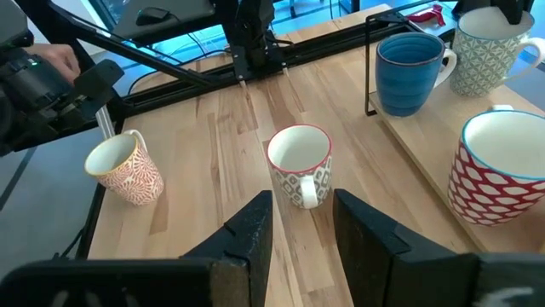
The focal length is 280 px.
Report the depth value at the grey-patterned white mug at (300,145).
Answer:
~15.5 in
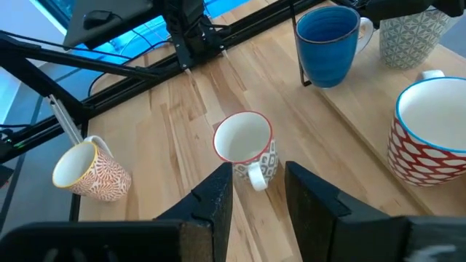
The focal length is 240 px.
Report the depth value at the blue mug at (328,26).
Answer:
~14.5 in
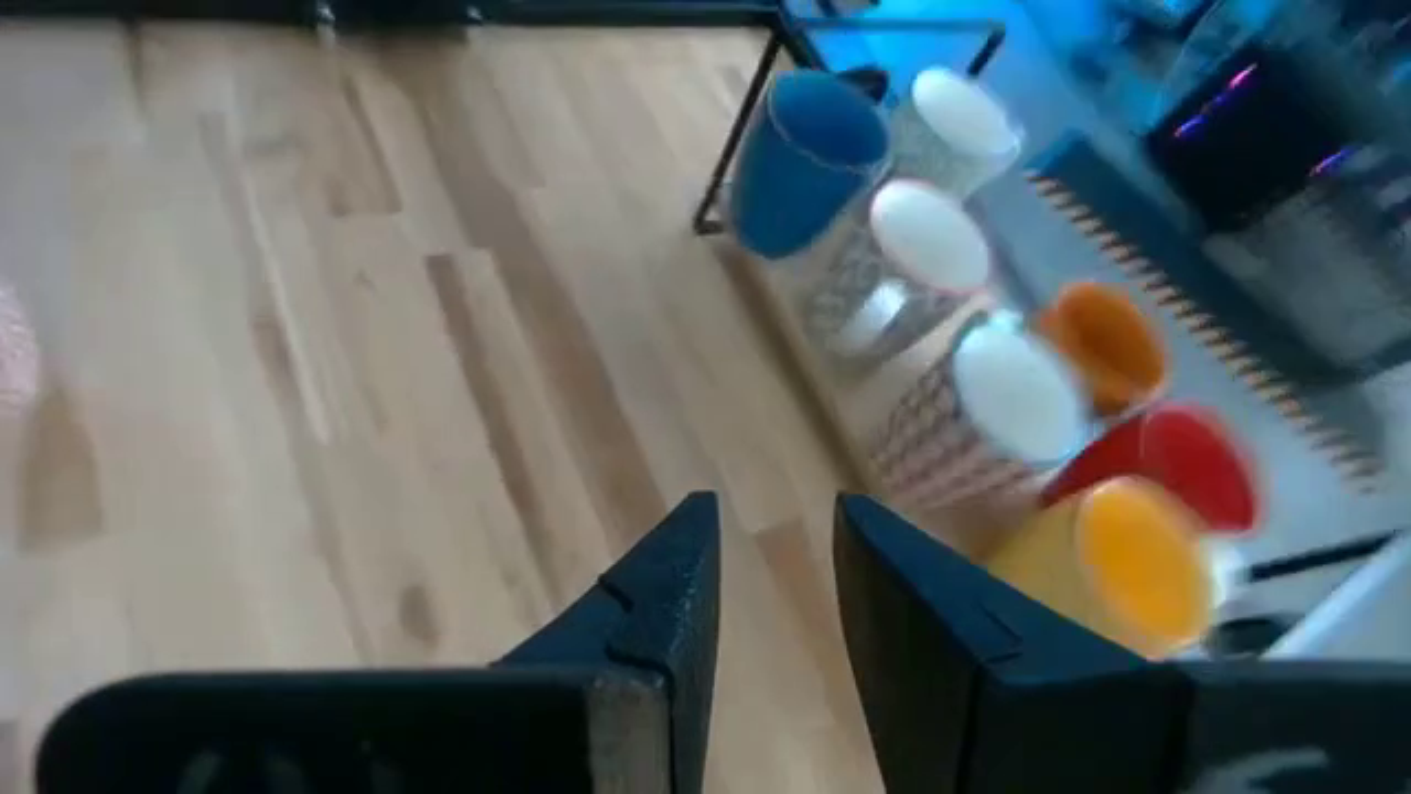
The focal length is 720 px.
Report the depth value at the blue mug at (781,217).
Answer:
~18.1 in
